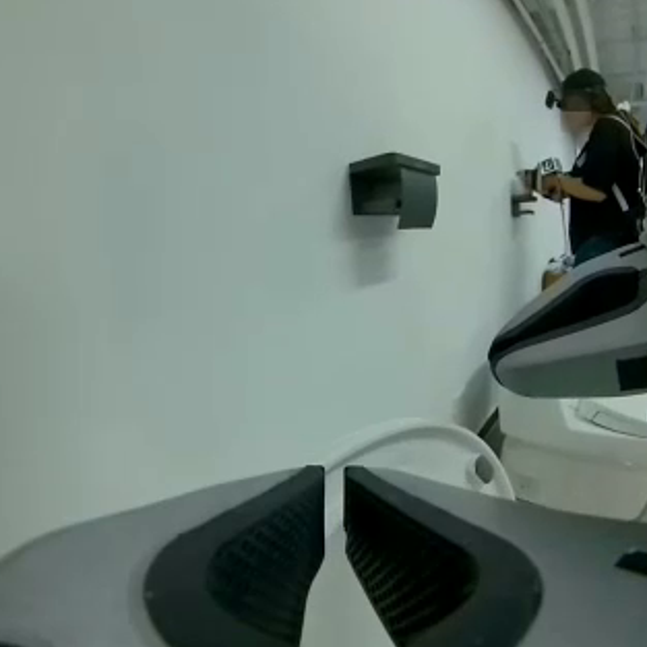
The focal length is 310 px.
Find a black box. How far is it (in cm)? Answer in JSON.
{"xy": [395, 187], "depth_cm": 51.8}
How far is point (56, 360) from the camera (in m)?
0.289
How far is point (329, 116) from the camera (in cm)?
51.6
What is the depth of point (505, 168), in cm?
120.4
